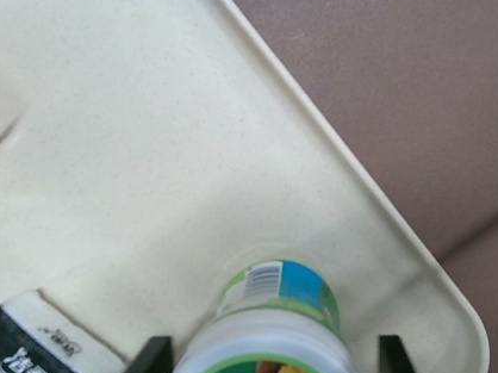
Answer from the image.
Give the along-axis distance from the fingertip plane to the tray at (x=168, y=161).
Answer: 4.2 centimeters
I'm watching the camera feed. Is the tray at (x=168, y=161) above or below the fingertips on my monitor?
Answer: above
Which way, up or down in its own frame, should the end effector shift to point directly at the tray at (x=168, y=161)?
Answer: up
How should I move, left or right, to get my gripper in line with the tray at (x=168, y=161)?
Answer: left
